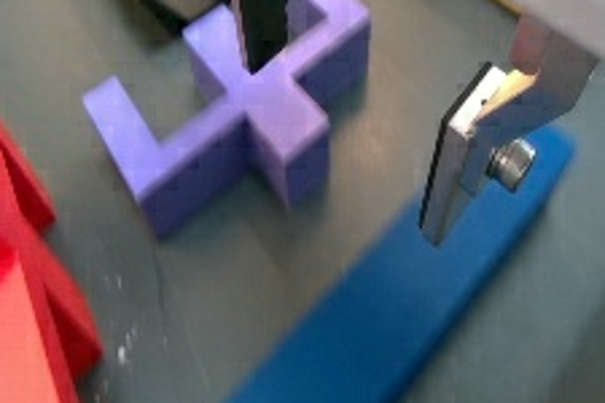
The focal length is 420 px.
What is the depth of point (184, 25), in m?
0.297
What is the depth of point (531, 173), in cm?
18.8
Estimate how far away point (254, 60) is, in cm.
16.1
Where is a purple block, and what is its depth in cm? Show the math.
Pixel: (275, 122)
Opposite edges: (129, 187), (369, 33)
Apparent size = sqrt((369 - 129)^2 + (187 - 33)^2) = 285 px
Real size ≈ 15.2 cm
Distance = focal length * real size / apparent size = 420 * 15.2 / 285 = 22.4 cm
